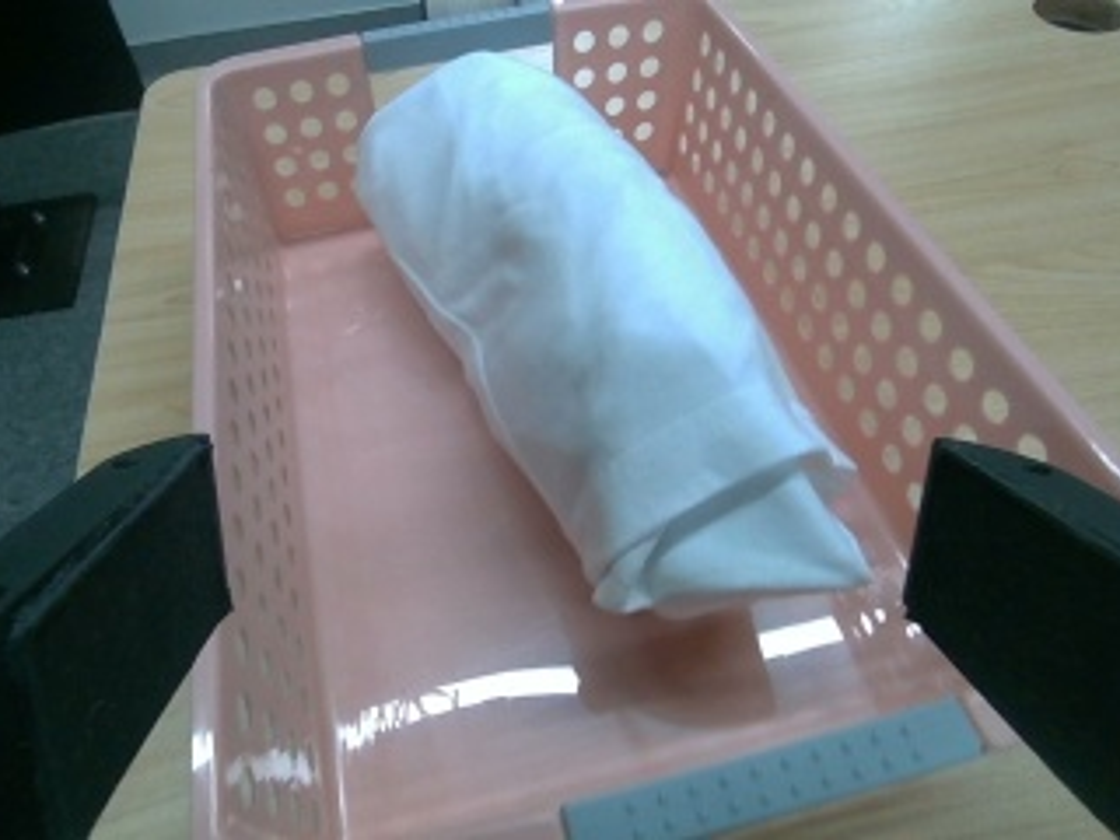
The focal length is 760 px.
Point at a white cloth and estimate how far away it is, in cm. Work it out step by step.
Location: (568, 278)
Endpoints: (488, 423), (731, 277)
Size in pixels = √((731 − 488)² + (423 − 277)²) = 283 px
True size ≈ 8.8 cm
Distance = focal length × true size / size in pixels = 760 × 8.8 / 283 = 23.6 cm
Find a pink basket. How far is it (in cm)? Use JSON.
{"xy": [432, 701], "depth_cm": 22.9}
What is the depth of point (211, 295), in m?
0.220
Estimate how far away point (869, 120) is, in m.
0.391
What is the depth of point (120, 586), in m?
0.071
